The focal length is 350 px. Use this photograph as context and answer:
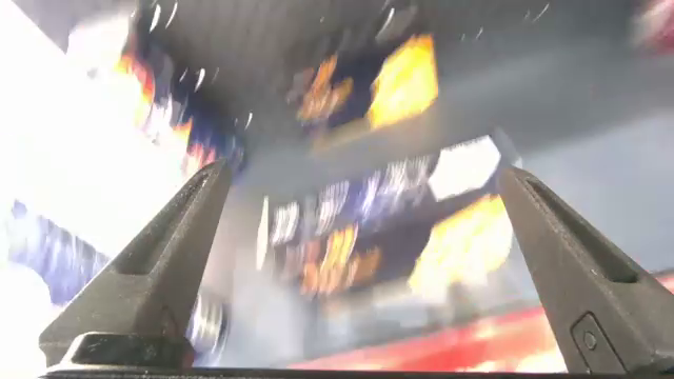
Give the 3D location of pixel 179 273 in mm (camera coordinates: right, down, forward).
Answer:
(-38, 19, 83)

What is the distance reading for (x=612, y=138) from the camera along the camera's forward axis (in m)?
0.302

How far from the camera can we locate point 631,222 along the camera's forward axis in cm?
25.2

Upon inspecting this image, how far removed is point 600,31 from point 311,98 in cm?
35.1

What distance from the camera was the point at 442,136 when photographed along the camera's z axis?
36.7 cm

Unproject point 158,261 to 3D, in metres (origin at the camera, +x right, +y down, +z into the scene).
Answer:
(-0.040, 0.015, 0.078)

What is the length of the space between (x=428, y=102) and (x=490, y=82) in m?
0.074

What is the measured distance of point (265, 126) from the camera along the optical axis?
45.5 centimetres

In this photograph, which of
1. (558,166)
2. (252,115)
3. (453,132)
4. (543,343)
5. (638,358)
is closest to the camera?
(638,358)

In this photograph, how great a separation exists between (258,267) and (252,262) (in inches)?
0.43

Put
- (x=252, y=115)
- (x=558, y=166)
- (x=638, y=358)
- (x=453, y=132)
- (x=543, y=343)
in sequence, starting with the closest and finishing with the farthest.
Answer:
(x=638, y=358) → (x=543, y=343) → (x=558, y=166) → (x=453, y=132) → (x=252, y=115)

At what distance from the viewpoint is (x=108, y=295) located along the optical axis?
0.069 meters

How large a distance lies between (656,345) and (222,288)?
31.5 centimetres

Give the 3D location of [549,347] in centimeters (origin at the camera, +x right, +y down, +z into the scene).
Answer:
(14.8, 10.7, 23.6)

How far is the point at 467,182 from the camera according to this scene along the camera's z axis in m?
0.314

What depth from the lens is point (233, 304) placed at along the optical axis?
0.309 m

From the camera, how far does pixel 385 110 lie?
1.347ft

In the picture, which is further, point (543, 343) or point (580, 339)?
point (543, 343)

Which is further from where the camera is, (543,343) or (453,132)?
(453,132)

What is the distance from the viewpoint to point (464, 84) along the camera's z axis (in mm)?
406

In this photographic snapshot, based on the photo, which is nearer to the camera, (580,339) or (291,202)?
(580,339)

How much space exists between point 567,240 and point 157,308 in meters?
0.097
